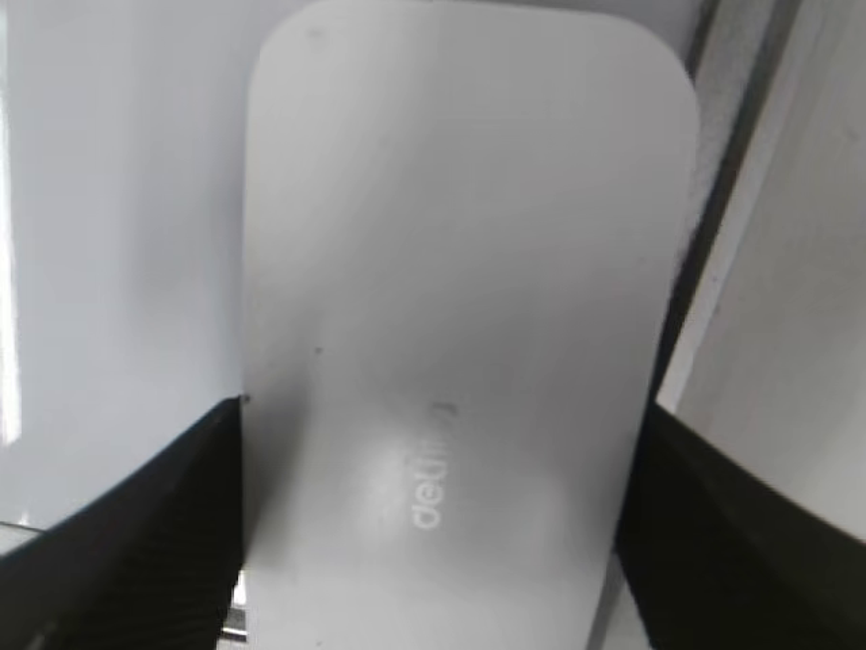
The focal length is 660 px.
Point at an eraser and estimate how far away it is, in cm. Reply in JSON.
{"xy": [453, 312], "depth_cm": 9.5}
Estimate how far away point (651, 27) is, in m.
0.11
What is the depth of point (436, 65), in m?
0.09
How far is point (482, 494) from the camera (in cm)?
10.3
